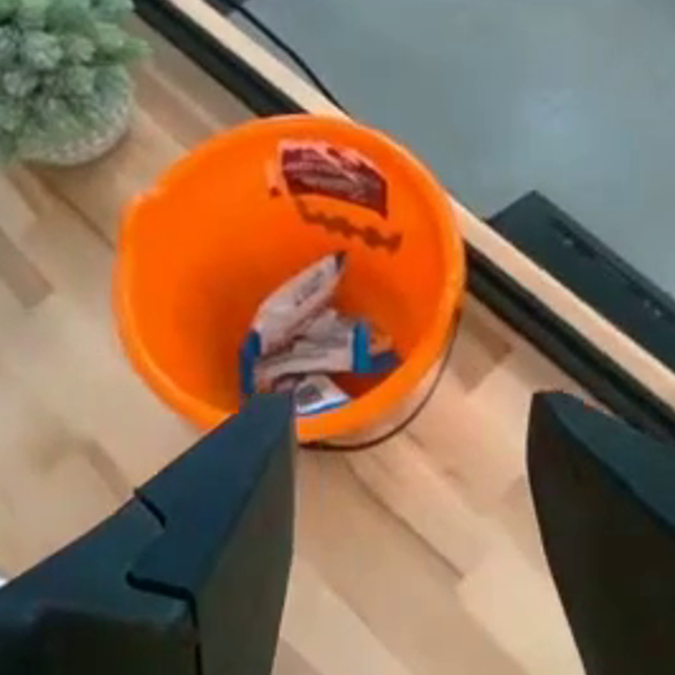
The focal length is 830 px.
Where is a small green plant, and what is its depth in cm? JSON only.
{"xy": [19, 52], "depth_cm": 48.5}
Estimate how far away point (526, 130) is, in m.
1.555
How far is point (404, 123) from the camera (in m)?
1.589
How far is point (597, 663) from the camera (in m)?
0.086
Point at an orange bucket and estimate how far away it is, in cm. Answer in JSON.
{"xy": [234, 224], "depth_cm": 46.9}
